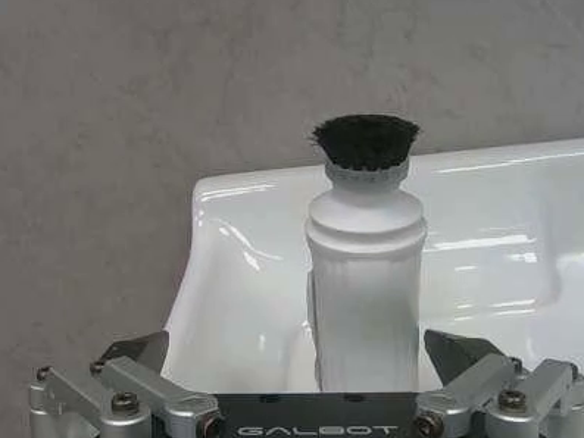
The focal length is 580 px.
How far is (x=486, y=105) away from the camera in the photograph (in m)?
0.366

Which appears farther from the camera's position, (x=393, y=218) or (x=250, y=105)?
(x=250, y=105)

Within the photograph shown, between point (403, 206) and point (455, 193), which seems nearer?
point (403, 206)

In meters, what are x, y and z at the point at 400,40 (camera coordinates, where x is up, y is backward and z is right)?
(0.108, -0.350, 0.065)

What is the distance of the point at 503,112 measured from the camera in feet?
1.206

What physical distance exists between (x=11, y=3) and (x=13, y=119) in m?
0.074

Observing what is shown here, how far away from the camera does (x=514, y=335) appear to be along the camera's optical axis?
31.8 centimetres

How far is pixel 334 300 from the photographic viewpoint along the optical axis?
190 mm

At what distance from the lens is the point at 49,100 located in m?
0.370

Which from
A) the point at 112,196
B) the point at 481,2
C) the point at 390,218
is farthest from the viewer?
the point at 112,196

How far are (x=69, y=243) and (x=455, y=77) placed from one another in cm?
28.8

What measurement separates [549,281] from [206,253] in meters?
0.202

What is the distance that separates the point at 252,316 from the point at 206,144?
0.394 feet

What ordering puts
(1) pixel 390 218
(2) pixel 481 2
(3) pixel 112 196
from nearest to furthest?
1. (1) pixel 390 218
2. (2) pixel 481 2
3. (3) pixel 112 196

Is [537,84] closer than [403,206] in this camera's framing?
No

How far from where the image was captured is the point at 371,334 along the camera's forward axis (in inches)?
7.55

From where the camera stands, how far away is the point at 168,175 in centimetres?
39.0

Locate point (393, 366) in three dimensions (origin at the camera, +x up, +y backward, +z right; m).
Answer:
(-0.050, -0.199, 0.034)

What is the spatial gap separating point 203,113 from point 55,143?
4.11 inches

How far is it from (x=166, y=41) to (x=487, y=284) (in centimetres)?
24.2

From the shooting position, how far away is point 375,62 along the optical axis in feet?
1.168

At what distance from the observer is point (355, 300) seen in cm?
18.7

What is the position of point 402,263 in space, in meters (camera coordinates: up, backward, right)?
(-0.014, -0.182, 0.034)
